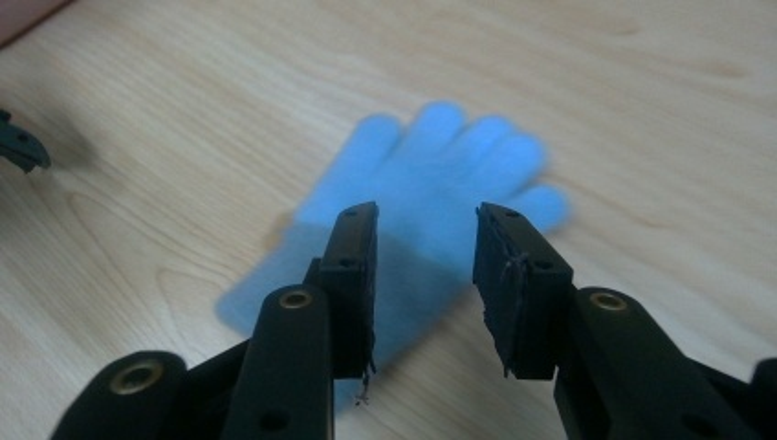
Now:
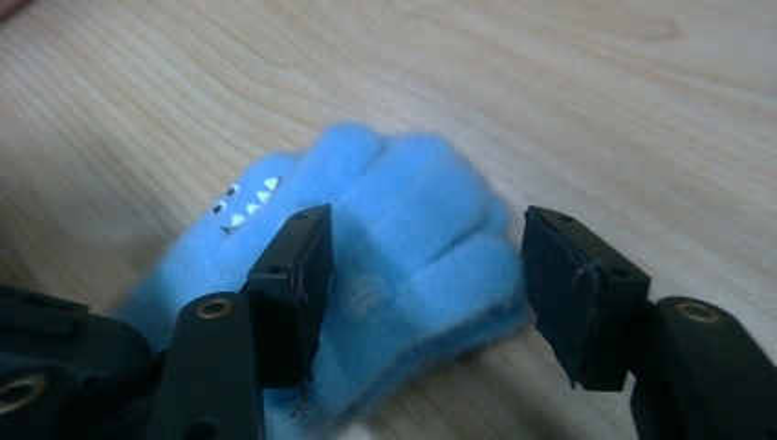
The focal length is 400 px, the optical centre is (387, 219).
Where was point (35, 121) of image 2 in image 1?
[116, 100]
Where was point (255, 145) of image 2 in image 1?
[332, 114]
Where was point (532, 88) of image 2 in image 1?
[543, 68]
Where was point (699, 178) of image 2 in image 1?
[663, 127]
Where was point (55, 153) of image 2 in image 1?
[144, 126]
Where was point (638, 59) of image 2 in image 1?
[614, 47]
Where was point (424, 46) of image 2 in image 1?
[457, 37]
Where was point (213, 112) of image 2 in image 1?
[288, 89]
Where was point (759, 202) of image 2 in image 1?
[702, 141]
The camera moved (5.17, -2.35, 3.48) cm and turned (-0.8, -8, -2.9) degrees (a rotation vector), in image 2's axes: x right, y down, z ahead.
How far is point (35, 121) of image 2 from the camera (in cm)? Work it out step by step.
In image 1: (116, 100)
Lens distortion: small
Corrected for the turn = (116, 100) rotated by (0.8, 8, 2.9) degrees = (196, 92)
Parallax in x = 196 - 35 = 161 px
Pixels from centre = 196 - 387 = -191 px
Depth = (focal length * move right - pixels from centre * move ahead) / parallax = (400 * 5.17 - (-191) * 3.48) / 161 = (2068 - (-664.68)) / 161 = 2732.68 / 161 = 17.0 cm
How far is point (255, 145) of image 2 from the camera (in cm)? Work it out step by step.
In image 1: (332, 114)
Lens distortion: small
Corrected for the turn = (332, 114) rotated by (0.8, 8, 2.9) degrees = (394, 108)
Parallax in x = 394 - 255 = 139 px
Pixels from centre = 394 - 387 = 7 px
Depth = (focal length * move right - pixels from centre * move ahead) / parallax = (400 * 5.17 - 7 * 3.48) / 139 = (2068 - 24.36) / 139 = 2043.64 / 139 = 14.7 cm
